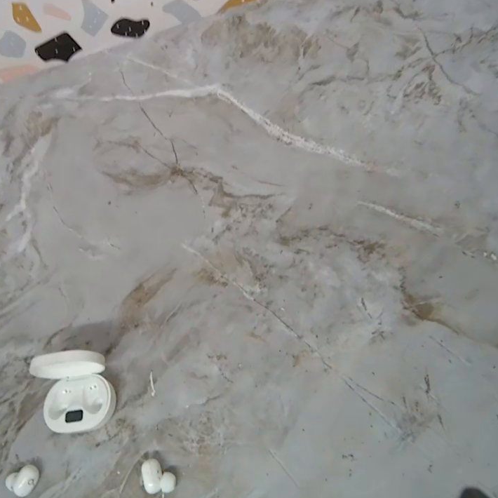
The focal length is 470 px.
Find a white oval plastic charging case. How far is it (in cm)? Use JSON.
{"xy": [80, 400], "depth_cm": 37.5}
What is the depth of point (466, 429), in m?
0.306
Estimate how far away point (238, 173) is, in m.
0.446
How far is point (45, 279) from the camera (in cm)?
46.0
